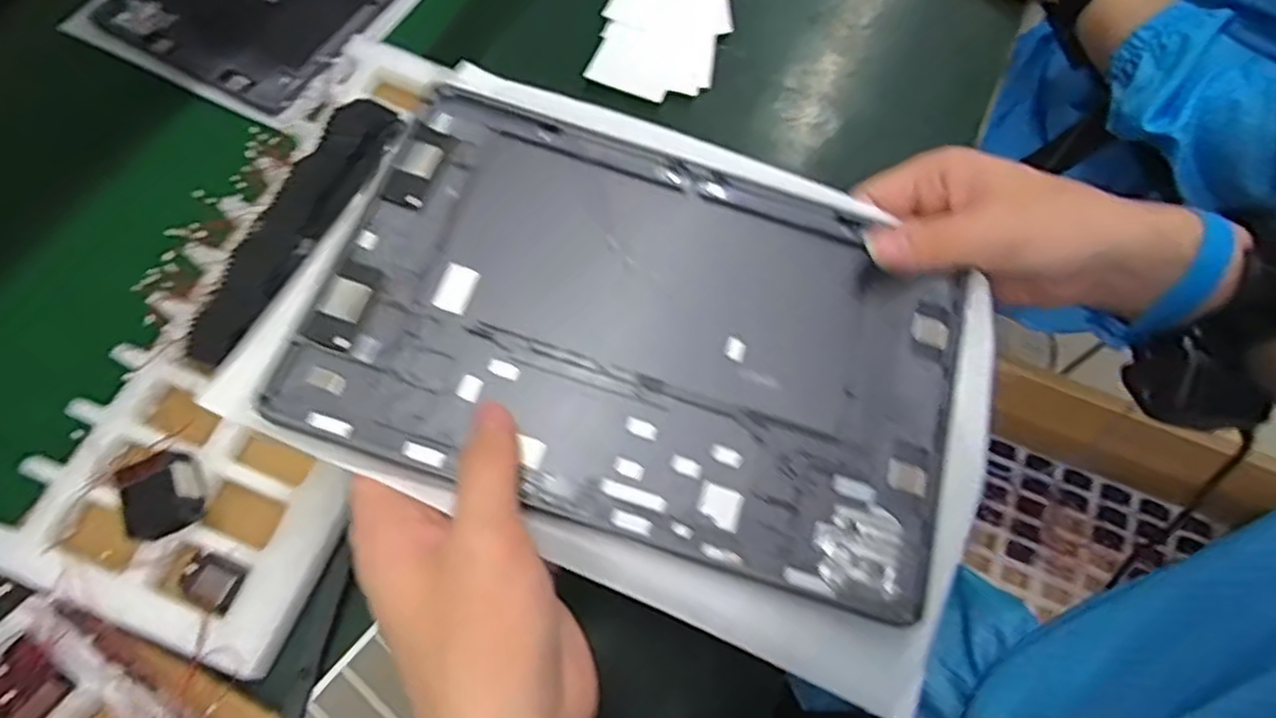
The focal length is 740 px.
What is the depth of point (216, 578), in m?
0.37
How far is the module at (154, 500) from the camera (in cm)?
36.7
